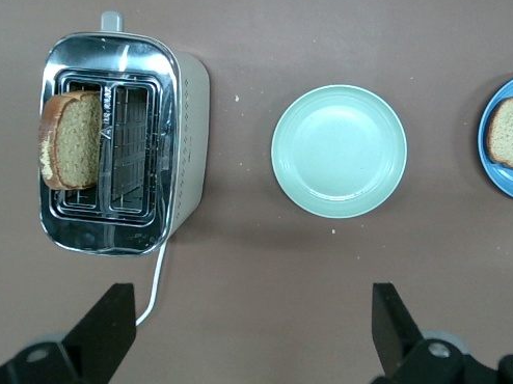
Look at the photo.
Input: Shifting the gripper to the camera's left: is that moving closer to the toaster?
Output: yes
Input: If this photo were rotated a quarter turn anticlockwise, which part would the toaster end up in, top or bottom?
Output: bottom
